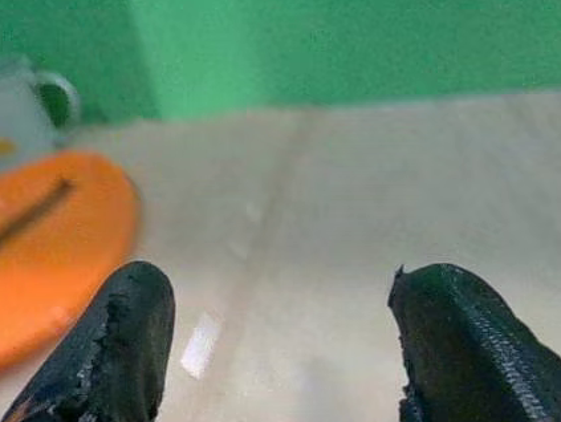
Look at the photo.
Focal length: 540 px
the spot at (555,193) distance to camera: 31.4 cm
closer to viewer the spot at (442,337) vs the spot at (378,171): the spot at (442,337)
true distance the spot at (253,146) to the spot at (102,332): 35.8 cm
the spot at (102,332) camera distance: 7.0 cm
distance from camera to the spot at (253,146): 42.2 cm
camera-to-spot at (357,173) distance: 36.7 cm
